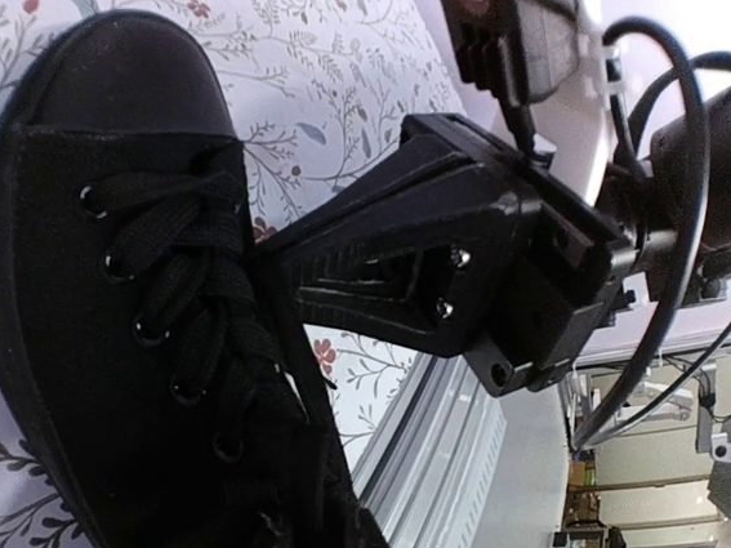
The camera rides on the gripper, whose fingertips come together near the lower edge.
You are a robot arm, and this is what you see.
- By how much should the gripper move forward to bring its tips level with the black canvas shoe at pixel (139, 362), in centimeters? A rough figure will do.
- 2 cm
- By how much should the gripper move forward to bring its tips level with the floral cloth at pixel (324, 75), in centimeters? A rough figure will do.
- 24 cm
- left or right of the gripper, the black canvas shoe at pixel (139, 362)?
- Left
